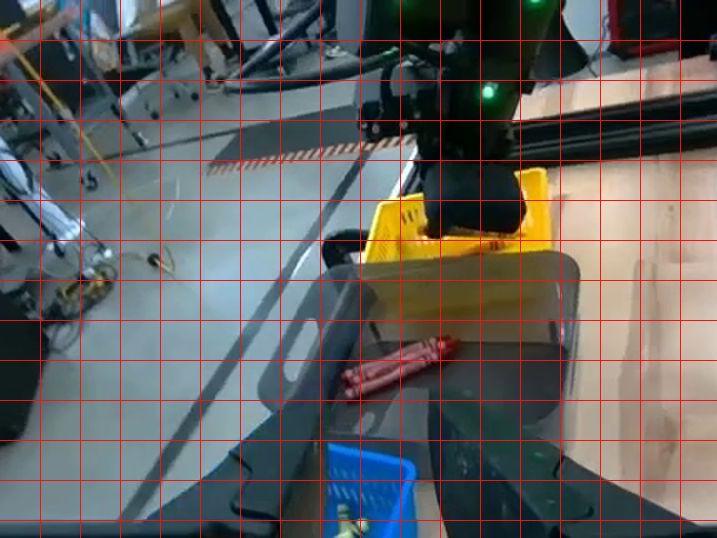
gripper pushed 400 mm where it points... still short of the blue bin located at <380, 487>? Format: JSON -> {"answer": false}
